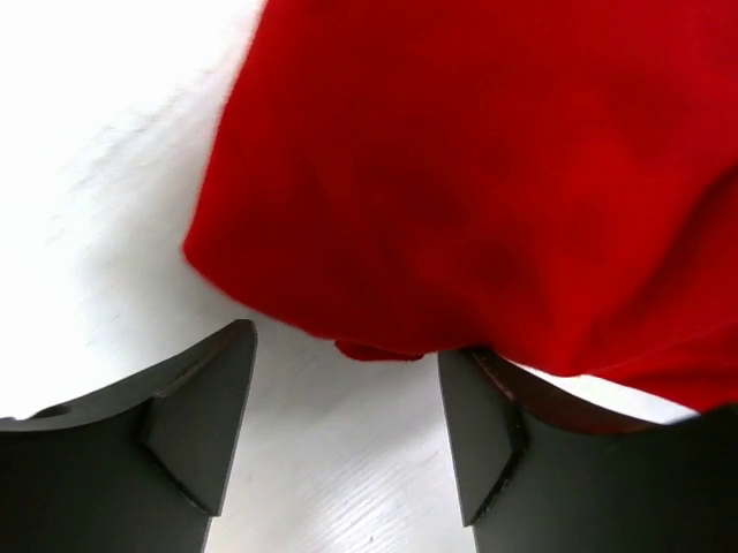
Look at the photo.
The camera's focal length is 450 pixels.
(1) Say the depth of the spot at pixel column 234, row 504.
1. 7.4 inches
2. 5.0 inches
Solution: 1
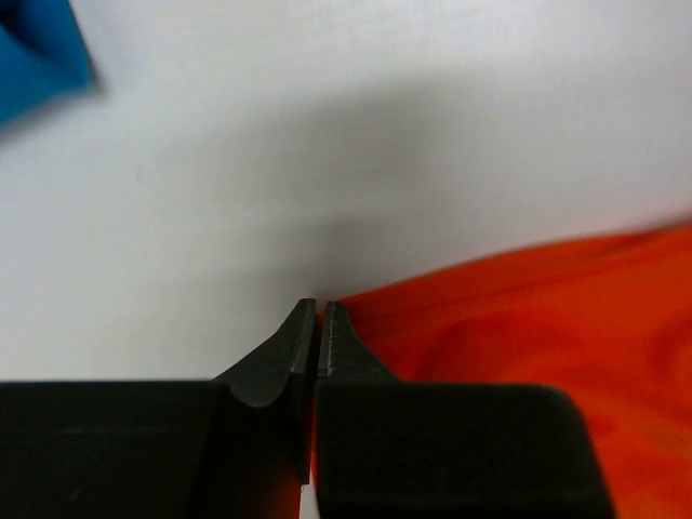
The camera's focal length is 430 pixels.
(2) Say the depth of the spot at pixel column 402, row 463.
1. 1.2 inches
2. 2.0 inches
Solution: 1
